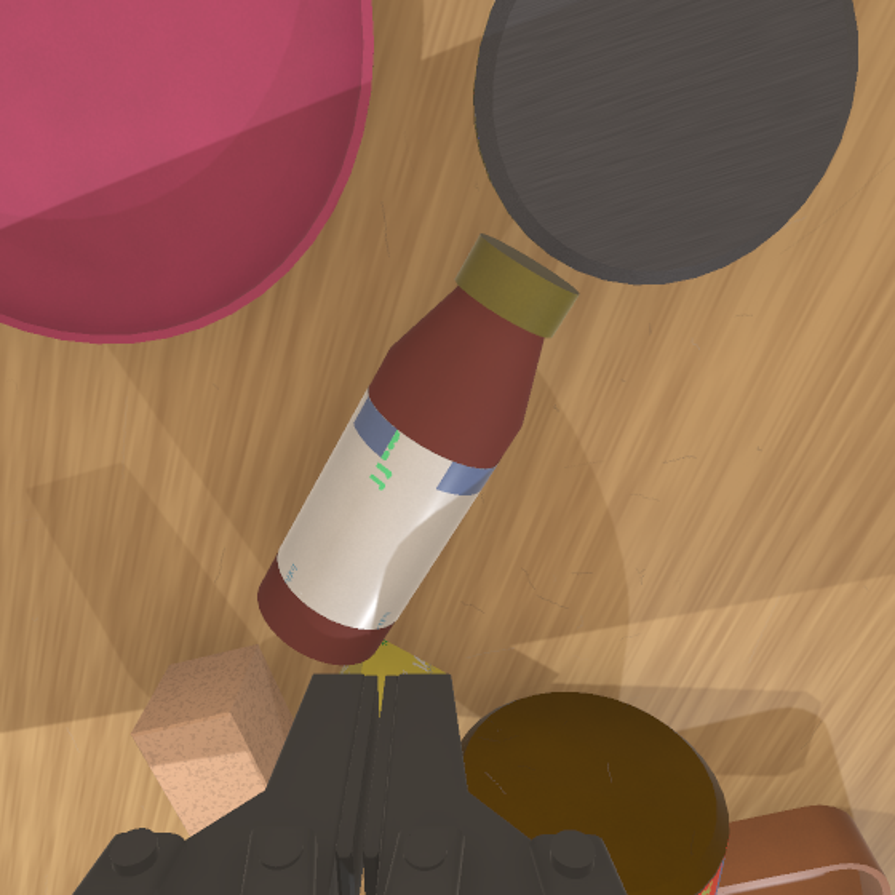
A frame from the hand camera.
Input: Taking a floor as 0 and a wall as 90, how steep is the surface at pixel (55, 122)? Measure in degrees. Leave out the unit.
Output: 0
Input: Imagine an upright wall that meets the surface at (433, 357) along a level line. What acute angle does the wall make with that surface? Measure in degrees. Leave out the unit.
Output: 49
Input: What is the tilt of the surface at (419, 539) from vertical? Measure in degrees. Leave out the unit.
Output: 61
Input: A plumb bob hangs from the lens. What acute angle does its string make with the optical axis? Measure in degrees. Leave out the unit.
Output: 23
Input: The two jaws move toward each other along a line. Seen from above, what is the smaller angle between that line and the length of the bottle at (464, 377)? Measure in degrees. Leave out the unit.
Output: 61
